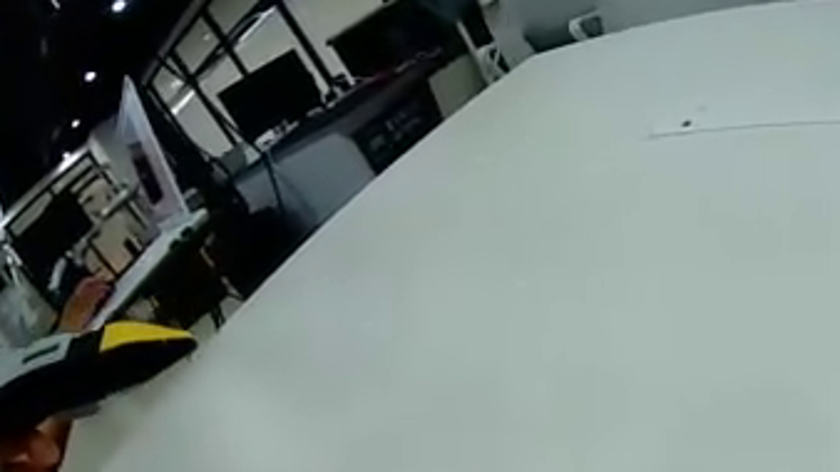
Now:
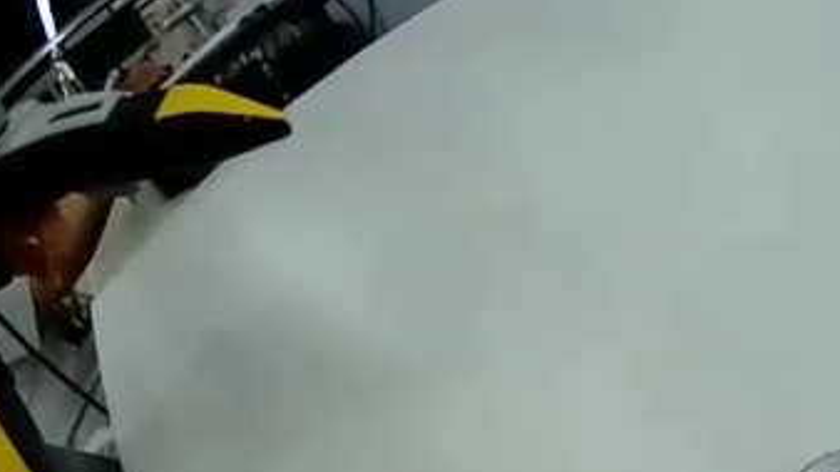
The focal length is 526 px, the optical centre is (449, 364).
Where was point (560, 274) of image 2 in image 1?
out of view
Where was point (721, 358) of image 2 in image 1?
out of view
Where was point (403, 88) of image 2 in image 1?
[314, 312]
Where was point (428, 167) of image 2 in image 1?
[334, 398]
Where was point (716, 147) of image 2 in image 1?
[545, 356]
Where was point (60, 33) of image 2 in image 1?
[6, 215]
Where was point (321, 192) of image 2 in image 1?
[256, 421]
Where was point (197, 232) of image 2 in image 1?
[158, 452]
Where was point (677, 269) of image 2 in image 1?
out of view
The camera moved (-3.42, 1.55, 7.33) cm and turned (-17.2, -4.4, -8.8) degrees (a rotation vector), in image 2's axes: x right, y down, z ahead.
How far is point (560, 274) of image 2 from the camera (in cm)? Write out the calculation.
Match in image 1: out of view, so can't triangulate
Estimated depth: about 18.4 cm
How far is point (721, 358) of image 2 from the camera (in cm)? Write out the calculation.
Match in image 1: out of view, so can't triangulate
Estimated depth: about 13.7 cm
